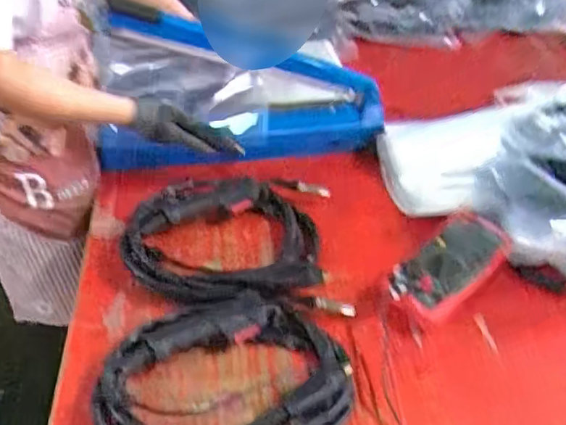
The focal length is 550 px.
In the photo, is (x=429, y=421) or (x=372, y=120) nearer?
(x=429, y=421)

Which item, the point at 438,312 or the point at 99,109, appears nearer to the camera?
the point at 438,312

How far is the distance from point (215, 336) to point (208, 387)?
0.062m

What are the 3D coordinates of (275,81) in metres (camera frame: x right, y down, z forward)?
(-0.013, -0.234, 0.988)

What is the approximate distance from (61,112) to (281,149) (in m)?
0.378

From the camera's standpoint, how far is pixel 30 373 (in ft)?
4.567

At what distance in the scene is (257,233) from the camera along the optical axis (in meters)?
0.868

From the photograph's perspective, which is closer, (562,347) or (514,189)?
(562,347)

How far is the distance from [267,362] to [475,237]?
33.6cm

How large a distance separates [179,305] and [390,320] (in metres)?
0.284

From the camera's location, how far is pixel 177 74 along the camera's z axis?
3.557 ft

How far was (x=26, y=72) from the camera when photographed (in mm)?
718

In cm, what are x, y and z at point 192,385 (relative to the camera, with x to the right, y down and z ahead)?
(-11.1, 21.1, 67.3)

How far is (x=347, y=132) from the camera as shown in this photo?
1020mm

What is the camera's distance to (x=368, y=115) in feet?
3.320

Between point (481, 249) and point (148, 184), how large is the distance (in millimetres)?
588

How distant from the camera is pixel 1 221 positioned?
913 millimetres

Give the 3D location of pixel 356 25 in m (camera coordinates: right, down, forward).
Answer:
(0.184, -0.470, 1.389)

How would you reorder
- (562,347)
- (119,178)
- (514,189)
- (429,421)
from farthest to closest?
(119,178) > (514,189) > (562,347) > (429,421)

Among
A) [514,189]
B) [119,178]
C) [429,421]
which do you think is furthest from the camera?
[119,178]

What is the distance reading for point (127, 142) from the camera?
3.001 feet

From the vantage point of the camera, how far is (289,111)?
974 millimetres

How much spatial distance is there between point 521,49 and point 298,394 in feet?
3.322
